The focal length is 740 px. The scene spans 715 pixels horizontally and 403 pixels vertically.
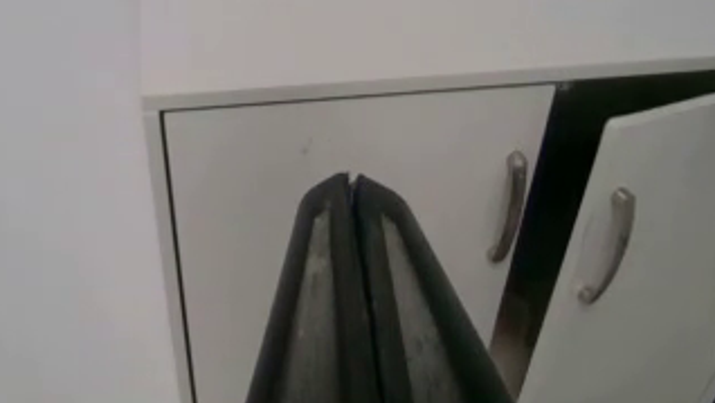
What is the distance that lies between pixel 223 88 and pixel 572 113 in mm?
245

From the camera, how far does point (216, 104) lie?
1.335ft

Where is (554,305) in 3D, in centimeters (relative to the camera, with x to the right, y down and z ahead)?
(15.3, 8.2, 58.6)

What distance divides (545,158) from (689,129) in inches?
3.88

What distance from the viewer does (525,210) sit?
21.09 inches

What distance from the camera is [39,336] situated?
2.833ft

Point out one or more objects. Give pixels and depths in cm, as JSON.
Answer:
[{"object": "cabinet", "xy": [477, 1], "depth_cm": 54.3}]

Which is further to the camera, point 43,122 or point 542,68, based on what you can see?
point 43,122

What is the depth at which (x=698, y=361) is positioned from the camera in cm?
71.1

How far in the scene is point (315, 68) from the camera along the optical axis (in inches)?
17.07

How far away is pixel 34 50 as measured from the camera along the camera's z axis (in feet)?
2.18

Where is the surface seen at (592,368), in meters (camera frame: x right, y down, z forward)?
(0.206, 0.148, 0.662)

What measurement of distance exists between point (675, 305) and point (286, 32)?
0.41 m

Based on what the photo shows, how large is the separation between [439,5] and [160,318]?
1.793 ft

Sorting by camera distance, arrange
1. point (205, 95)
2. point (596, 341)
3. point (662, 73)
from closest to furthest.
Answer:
point (205, 95), point (662, 73), point (596, 341)

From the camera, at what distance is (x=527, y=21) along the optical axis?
0.52m

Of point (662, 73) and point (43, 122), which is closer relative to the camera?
point (662, 73)

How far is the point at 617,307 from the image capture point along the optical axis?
2.019ft
